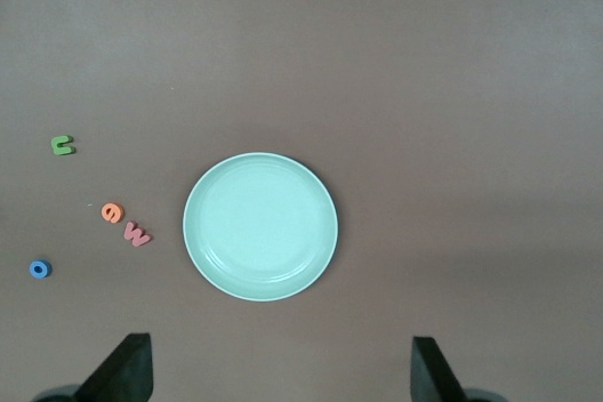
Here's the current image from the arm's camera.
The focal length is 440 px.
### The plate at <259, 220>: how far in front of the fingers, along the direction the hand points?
About 0.421 m.

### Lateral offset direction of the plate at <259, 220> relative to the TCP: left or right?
Left.

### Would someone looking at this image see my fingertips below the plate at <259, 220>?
Yes.

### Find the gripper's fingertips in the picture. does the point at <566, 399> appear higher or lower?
Lower.

